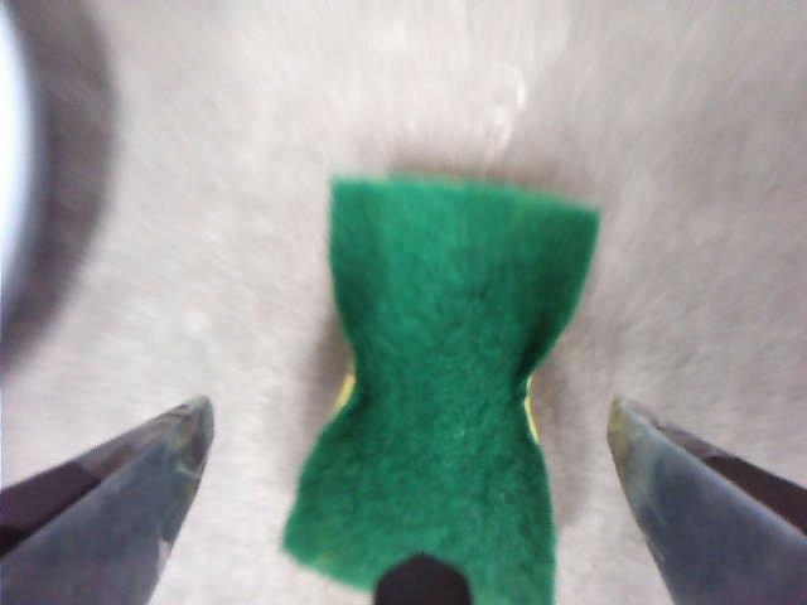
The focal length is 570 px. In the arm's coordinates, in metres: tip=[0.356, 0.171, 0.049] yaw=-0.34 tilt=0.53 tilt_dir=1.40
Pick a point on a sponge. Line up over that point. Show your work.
Sponge: pixel (440, 443)
Spot straight below the gripper: (413, 410)
Error right in the picture ≈ 0.007 m
Error up in the picture ≈ -0.008 m
Picture right, in the arm's axes = (cos(yaw), sin(yaw)) = (cos(-0.34), sin(-0.34)) = (0.943, -0.333)
Picture up, in the arm's axes = (-sin(yaw), cos(yaw)) = (0.333, 0.943)
Move = error right · picture right + error up · picture up = 0.007 · (0.943, -0.333) + (-0.008) · (0.333, 0.943) = (0.004, -0.010) m
Goal = tip + move = (0.356, 0.171) + (0.004, -0.010) = (0.360, 0.161) m
Distance to move = √(0.004² + (-0.010)²) = 0.011 m
Lined up to begin with (within 0.02 m)? 0.011 < 0.02, so yes
